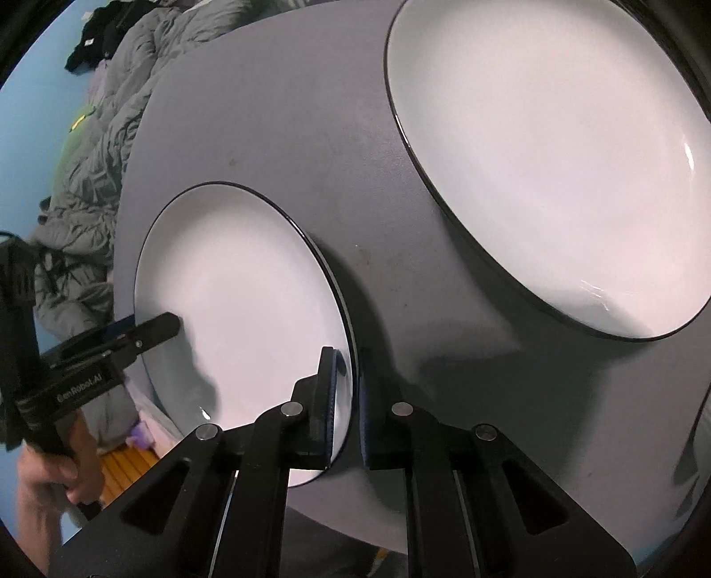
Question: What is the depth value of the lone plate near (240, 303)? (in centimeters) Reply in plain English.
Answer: It's about 15.5 centimetres away.

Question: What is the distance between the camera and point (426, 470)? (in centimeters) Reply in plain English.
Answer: The camera is 5.3 centimetres from point (426, 470).

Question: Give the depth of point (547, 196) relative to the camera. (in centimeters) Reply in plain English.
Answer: Depth: 8.3 centimetres.

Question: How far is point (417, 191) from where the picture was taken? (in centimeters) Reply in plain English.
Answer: Point (417, 191) sits about 11.6 centimetres away.

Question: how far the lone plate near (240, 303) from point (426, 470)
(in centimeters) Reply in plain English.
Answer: Roughly 13.5 centimetres in a straight line.

